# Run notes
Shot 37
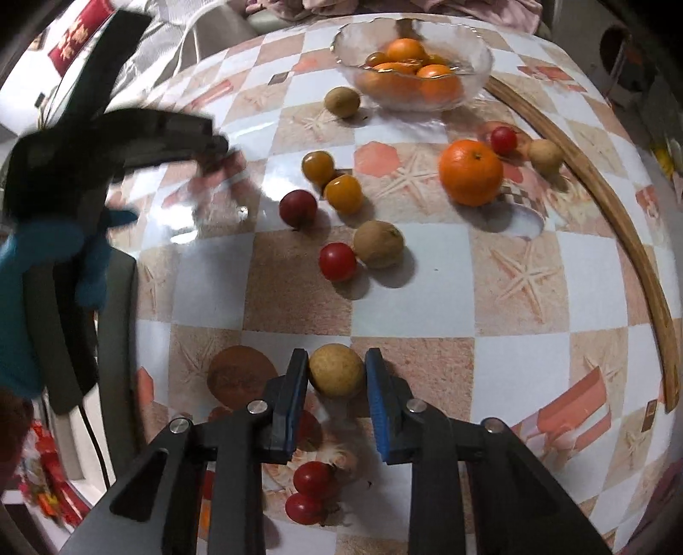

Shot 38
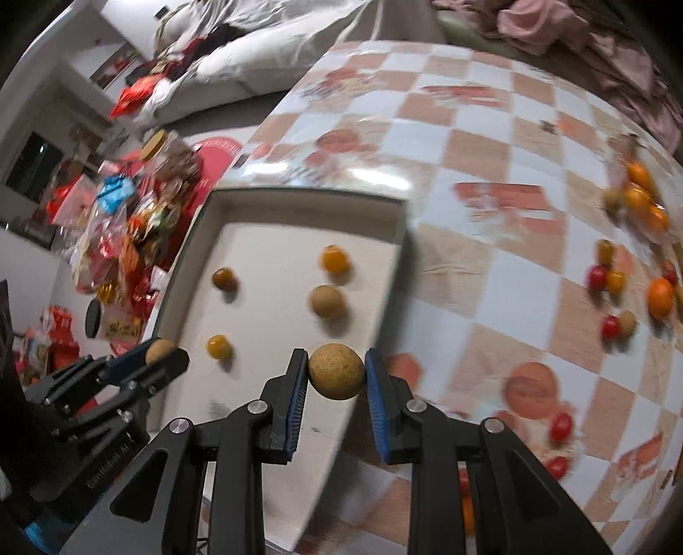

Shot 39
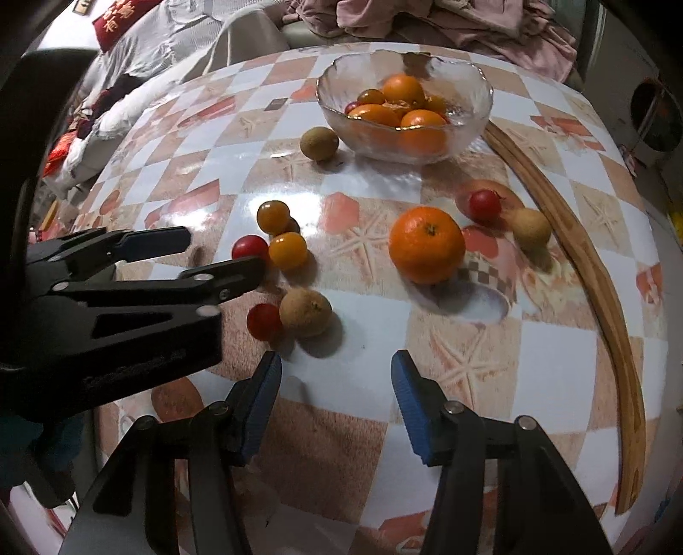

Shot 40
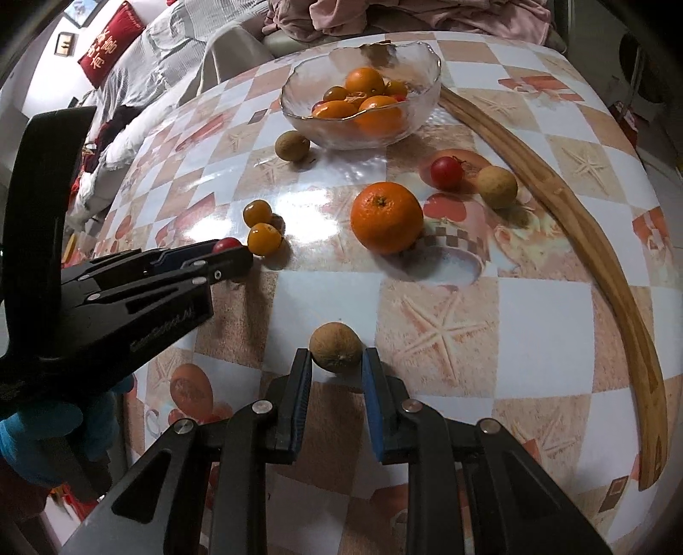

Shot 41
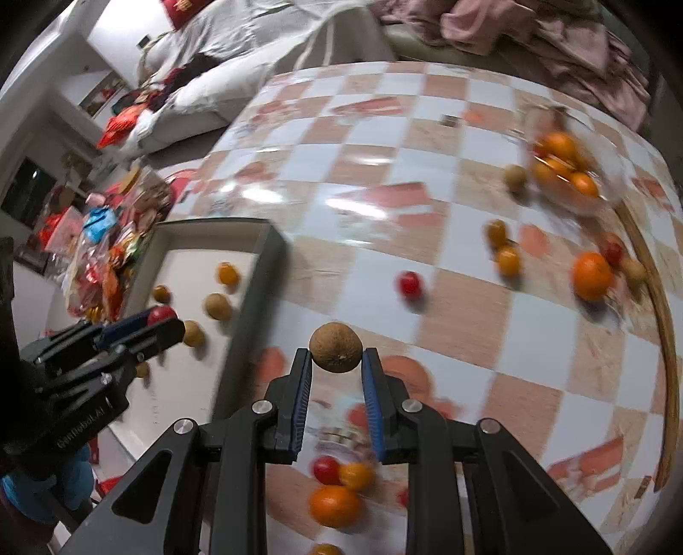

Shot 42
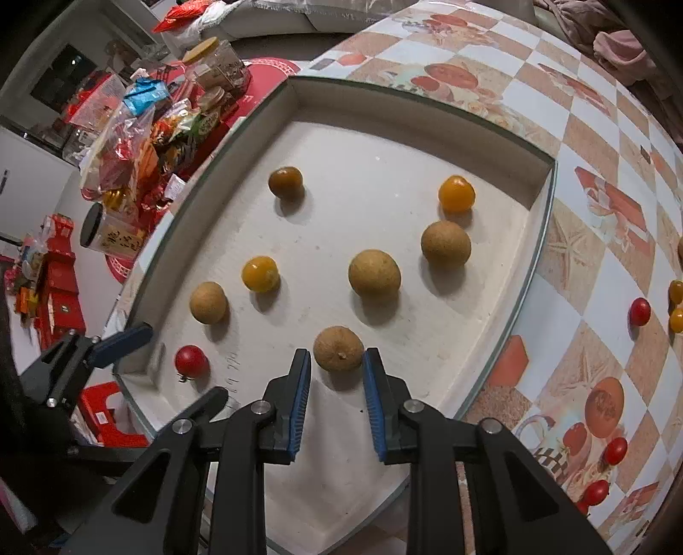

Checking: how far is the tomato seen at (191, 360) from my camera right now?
It's about 14.6 centimetres away.
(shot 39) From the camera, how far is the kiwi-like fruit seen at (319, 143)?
Estimated at 15.8 centimetres.
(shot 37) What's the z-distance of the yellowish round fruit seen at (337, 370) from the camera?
It's about 10.5 centimetres away.
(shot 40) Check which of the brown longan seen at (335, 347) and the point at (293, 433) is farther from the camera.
The brown longan seen at (335, 347) is more distant.
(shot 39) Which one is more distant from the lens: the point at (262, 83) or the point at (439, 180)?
The point at (262, 83), it's more distant.
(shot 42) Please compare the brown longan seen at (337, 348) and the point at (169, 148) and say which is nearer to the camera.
That's the brown longan seen at (337, 348).
